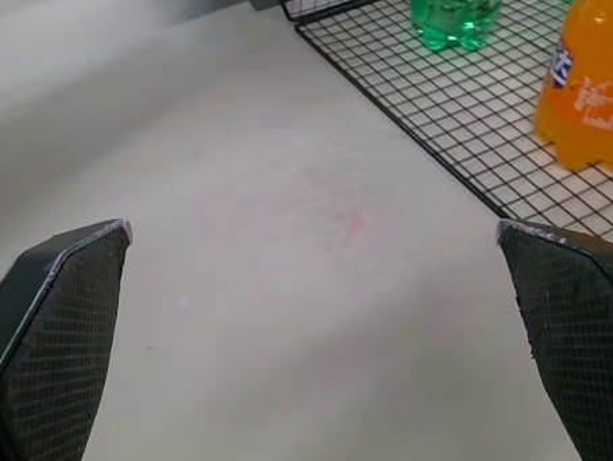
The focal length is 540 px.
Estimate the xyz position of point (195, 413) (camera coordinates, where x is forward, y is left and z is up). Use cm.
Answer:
(21.2, 4.4, -7.2)

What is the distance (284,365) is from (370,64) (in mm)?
234

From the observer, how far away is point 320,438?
20.5 centimetres

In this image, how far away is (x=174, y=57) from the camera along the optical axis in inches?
15.32

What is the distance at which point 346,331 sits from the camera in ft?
0.774

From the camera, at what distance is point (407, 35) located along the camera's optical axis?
0.396 meters

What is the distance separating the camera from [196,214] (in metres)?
0.285

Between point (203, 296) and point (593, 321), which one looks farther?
point (203, 296)

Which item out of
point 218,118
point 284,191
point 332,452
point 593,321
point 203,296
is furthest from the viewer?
point 218,118

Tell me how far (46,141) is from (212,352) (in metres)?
0.196

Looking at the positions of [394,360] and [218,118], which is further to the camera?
[218,118]

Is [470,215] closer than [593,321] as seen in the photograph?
No

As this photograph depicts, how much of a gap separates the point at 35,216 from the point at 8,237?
0.058 ft

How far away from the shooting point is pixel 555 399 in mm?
87

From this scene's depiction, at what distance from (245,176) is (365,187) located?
0.068m

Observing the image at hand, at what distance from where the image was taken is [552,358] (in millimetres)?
87

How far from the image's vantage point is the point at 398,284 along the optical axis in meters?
0.252

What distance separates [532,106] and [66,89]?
31.6cm

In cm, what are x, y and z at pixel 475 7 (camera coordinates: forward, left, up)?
(35.1, -11.2, 14.7)

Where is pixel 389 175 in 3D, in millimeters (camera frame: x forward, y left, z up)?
(301, -46, 31)

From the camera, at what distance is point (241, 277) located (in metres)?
0.257

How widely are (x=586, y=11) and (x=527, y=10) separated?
18.2cm

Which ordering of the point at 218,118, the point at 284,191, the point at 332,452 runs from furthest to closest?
the point at 218,118 → the point at 284,191 → the point at 332,452
